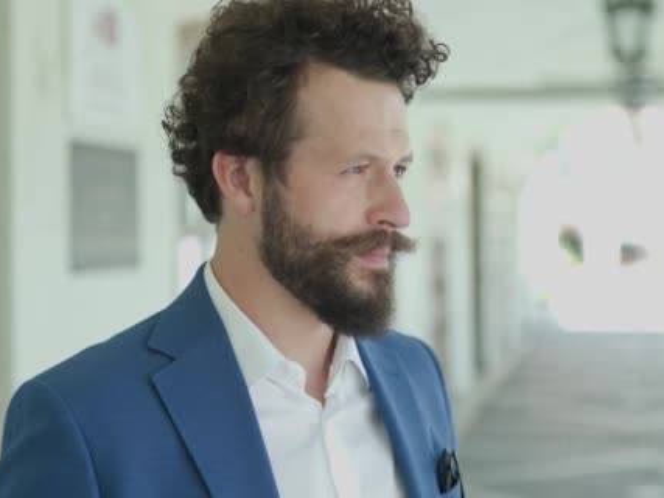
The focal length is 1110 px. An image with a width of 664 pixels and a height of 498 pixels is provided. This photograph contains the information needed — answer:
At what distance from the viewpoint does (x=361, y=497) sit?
1.46 metres

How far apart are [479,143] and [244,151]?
12807 millimetres

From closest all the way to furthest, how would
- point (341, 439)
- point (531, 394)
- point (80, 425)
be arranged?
point (80, 425), point (341, 439), point (531, 394)

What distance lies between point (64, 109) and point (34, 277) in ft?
1.95

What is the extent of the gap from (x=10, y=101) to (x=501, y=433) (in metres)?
7.73

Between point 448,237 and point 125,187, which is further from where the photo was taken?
point 448,237

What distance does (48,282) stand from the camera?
12.0 feet

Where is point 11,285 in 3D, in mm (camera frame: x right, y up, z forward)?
(-973, -111, 3411)

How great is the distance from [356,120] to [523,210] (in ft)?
67.3

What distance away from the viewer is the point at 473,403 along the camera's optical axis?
11988 millimetres

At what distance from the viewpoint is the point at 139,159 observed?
4.40 m

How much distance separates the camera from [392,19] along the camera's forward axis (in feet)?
5.09

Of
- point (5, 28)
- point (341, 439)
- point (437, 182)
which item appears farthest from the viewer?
point (437, 182)

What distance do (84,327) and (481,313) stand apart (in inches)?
414

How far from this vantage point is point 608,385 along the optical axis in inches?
520

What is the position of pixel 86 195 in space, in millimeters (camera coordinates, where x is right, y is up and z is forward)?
(-859, 188, 3916)

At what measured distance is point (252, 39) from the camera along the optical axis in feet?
4.85

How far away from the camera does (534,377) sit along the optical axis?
14306mm

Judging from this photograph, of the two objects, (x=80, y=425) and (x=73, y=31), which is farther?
(x=73, y=31)

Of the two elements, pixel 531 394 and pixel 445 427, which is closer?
pixel 445 427

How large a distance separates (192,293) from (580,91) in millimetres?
7370

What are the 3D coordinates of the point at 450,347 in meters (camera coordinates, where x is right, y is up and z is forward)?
(1.18, -0.99, 11.03)

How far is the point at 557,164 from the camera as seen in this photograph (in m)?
26.6
